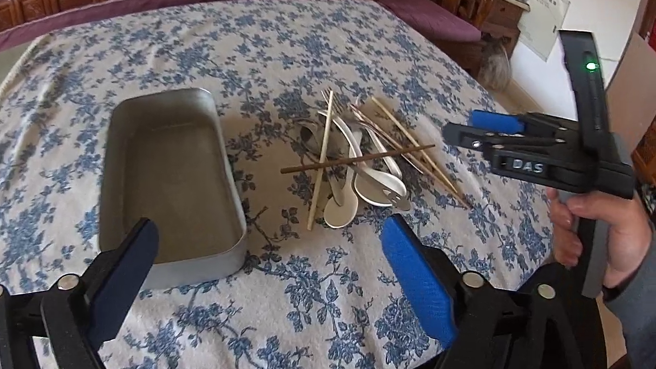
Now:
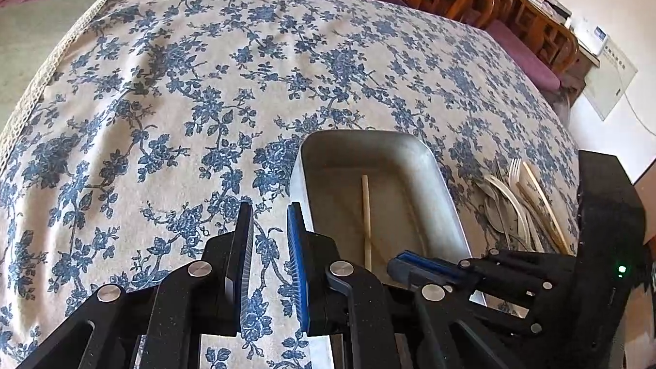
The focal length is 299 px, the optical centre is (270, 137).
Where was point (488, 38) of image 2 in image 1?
[372, 5]
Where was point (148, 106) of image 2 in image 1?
[50, 114]
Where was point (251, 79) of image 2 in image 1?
[117, 83]
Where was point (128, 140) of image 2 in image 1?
[37, 136]
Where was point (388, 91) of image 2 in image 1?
[223, 68]
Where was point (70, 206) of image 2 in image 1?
[3, 179]
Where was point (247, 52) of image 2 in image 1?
[120, 65]
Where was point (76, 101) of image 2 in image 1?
[10, 121]
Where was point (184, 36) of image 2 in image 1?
[81, 64]
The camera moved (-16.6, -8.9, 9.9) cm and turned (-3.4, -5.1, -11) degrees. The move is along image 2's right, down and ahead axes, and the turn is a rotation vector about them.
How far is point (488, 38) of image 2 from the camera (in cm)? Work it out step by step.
In image 1: (372, 5)
Lens distortion: too large to triangulate
Depth: about 63.7 cm
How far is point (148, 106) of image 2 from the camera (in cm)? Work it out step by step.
In image 1: (50, 114)
Lens distortion: too large to triangulate
Depth: about 30.1 cm
